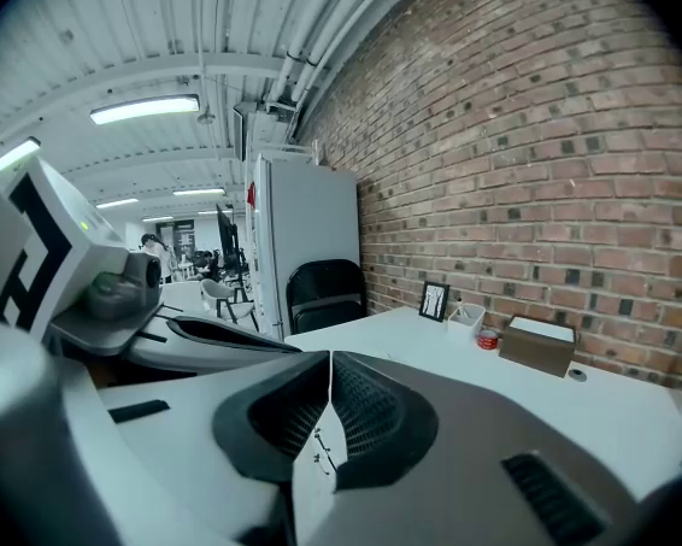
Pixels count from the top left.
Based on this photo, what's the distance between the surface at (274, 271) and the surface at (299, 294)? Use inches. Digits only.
6.5

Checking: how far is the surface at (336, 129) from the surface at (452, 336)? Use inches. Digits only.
61.4

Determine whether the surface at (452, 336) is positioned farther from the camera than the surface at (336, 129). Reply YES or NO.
NO.

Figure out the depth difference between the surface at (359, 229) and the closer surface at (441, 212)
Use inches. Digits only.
19.9

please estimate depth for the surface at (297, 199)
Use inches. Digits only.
33.2

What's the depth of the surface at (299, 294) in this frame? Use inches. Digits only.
34.0

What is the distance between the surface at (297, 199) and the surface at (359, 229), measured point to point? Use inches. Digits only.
18.4

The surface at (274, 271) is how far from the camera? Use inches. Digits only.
33.1

